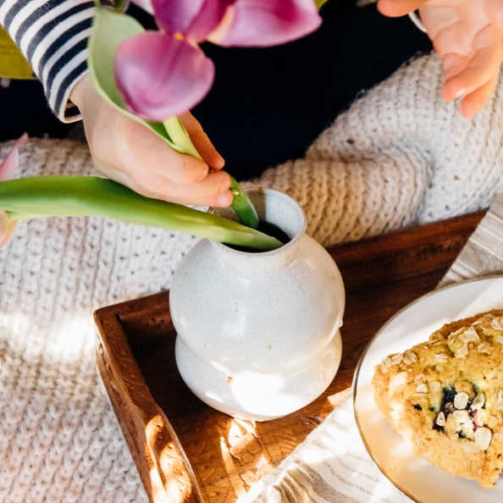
Point (268, 373) sits 0.733 metres from the camera.
Of the scone located at (487, 386) and point (120, 278), the more distant from the viewpoint is point (120, 278).
Measured from the camera, the white ceramic vase is 0.714 metres away.
The picture puts point (241, 422) at a depth of 0.783 metres.
From the viewpoint of this photo, point (232, 257) is 0.697 metres away.
